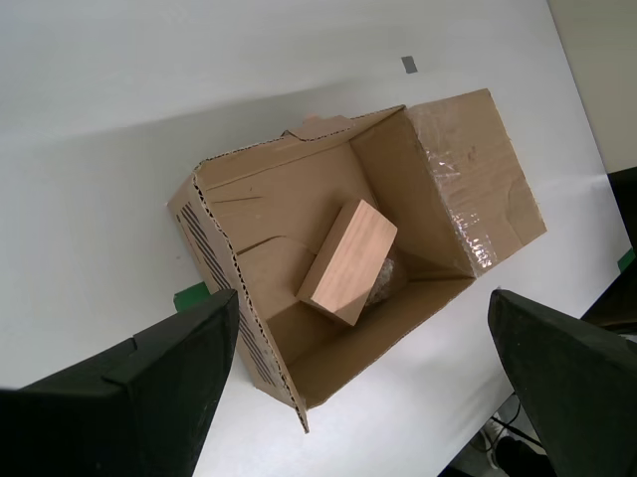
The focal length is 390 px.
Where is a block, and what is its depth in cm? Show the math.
Position in the image: (339, 280)
Edge pixels: (324, 312), (375, 210)
Size in the image = sqrt((375 - 324)^2 + (312 - 210)^2) = 114 px
True size: about 12.7 cm
Depth = focal length * true size / size in the image = 390 * 12.7 / 114 = 43.4 cm
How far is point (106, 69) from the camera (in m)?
0.353
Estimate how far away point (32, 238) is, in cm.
31.0
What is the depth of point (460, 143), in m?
0.392
